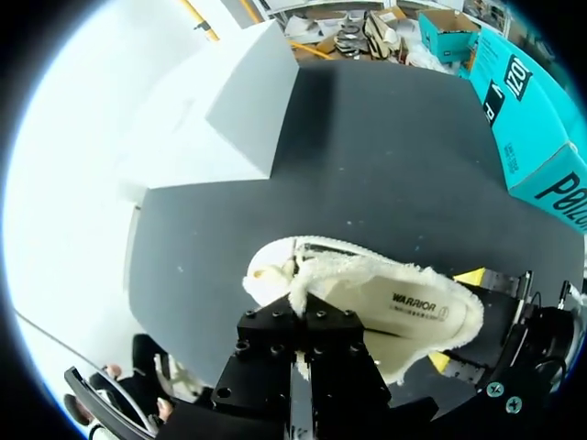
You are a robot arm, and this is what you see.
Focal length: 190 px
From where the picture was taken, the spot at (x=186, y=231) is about 31.0 centimetres away.
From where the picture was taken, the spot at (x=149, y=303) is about 31.9 centimetres away.
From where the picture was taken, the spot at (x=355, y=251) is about 20.7 centimetres away.
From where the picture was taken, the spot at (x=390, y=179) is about 22.1 centimetres away.
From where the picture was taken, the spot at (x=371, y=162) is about 23.2 centimetres away.
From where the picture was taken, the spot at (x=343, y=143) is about 25.1 centimetres away.
